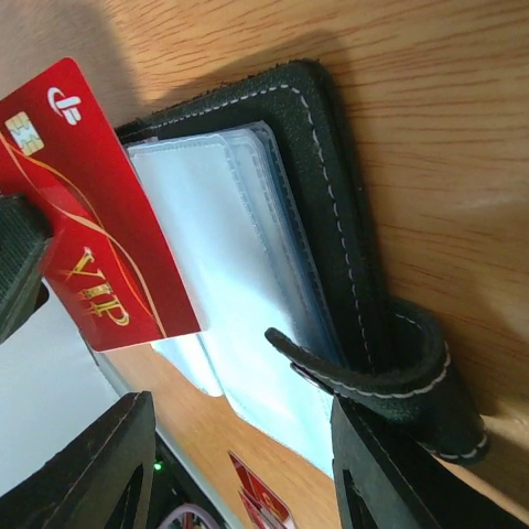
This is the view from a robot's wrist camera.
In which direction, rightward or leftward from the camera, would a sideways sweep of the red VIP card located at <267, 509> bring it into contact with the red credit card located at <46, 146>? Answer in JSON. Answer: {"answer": "leftward"}
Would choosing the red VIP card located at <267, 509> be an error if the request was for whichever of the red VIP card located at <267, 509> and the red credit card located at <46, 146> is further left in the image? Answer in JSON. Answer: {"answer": "yes"}
